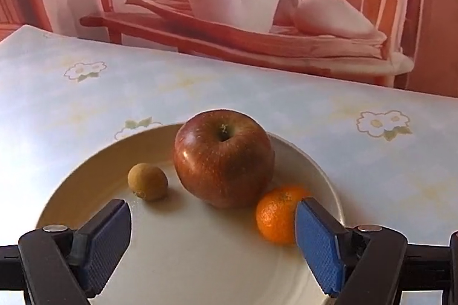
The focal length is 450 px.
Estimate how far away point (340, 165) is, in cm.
31.7
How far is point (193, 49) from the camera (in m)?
0.589
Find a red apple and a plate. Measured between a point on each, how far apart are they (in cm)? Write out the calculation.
Red apple: at (222, 149), depth ≈ 26.5 cm
Plate: at (198, 266), depth ≈ 25.7 cm
Difference in the image plane ≈ 7.2 cm
Depth difference = 26.5 - 25.7 = 0.8 cm
Straight-line distance = √(difference in the image plane² + depth difference²) = √(7.2² + 0.8²) = 7.2 cm
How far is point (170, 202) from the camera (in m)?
0.301
